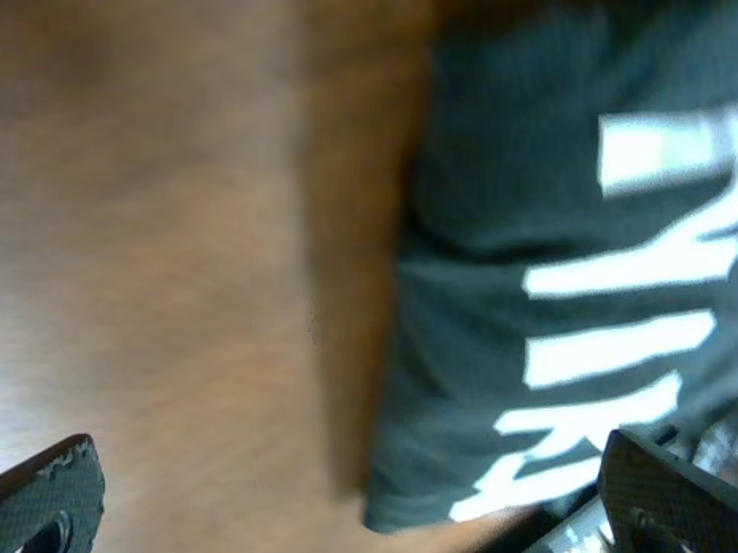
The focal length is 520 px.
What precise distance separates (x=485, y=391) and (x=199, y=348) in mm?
92

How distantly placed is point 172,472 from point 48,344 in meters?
0.065

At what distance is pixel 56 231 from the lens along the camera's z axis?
0.363 feet

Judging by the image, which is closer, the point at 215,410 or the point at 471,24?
the point at 471,24

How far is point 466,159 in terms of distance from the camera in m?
0.135

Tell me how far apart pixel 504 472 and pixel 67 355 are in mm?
167

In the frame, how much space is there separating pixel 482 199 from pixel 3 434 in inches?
5.43

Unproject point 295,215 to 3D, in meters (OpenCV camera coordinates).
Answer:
(-0.020, -0.017, 0.139)

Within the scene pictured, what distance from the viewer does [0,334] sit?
0.379 feet

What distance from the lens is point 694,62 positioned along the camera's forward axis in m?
0.134

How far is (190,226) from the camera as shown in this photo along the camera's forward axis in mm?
126

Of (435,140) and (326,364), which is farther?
(326,364)

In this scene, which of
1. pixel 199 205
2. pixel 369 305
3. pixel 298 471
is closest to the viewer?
pixel 199 205

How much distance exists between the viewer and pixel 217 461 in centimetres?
17.3

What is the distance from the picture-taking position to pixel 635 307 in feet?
0.553

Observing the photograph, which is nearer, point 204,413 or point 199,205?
point 199,205

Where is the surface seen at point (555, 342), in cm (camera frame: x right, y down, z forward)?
(5.9, 2.1, 16.4)

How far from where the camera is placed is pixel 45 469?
0.253 ft

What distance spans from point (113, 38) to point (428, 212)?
0.285ft

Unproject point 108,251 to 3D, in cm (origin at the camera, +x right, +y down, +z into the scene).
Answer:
(-6.1, -0.6, 11.9)

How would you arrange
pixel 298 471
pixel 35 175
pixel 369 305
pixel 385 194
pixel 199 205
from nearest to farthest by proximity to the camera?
1. pixel 35 175
2. pixel 199 205
3. pixel 385 194
4. pixel 369 305
5. pixel 298 471

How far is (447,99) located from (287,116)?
0.137 feet

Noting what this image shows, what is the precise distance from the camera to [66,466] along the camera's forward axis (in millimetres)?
82
